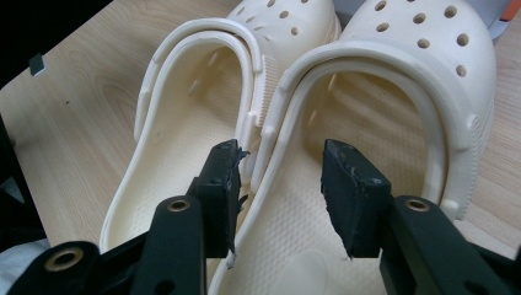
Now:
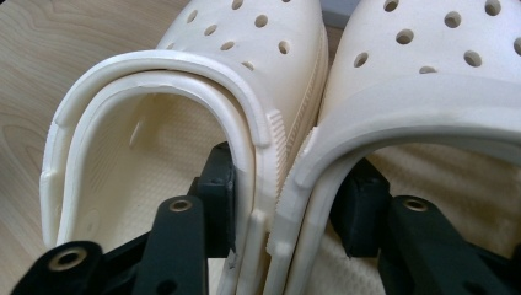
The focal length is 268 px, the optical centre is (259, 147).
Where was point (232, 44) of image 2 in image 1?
[261, 27]
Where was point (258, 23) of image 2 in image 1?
[281, 16]
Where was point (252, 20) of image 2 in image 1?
[278, 14]
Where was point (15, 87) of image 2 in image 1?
[112, 62]
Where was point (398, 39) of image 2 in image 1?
[377, 28]
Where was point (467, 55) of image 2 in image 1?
[420, 42]
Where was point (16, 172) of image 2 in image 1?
[106, 119]
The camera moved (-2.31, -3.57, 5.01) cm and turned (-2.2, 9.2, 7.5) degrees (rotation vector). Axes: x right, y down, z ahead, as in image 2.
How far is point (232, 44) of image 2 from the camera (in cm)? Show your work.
In image 1: (261, 27)
Lens distortion: small
With the camera's turn undone = (261, 27) rotated by (2.2, -9.2, -7.5) degrees = (200, 16)
Parallax in x = 200 - 232 = -32 px
Pixels from centre = 200 - 259 = -59 px
Depth = (focal length * move right - pixels from centre * move ahead) / parallax = (268 * (-2.31) - (-59) * 5.01) / (-32) = (-619.08 - (-295.59)) / (-32) = -323.49 / (-32) = 10.1 cm
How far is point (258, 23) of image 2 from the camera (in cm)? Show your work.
In image 1: (281, 16)
Lens distortion: small
With the camera's turn undone = (281, 16) rotated by (2.2, -9.2, -7.5) degrees = (220, 3)
Parallax in x = 220 - 258 = -38 px
Pixels from centre = 220 - 259 = -39 px
Depth = (focal length * move right - pixels from centre * move ahead) / parallax = (268 * (-2.31) - (-39) * 5.01) / (-38) = (-619.08 - (-195.39)) / (-38) = -423.69 / (-38) = 11.1 cm
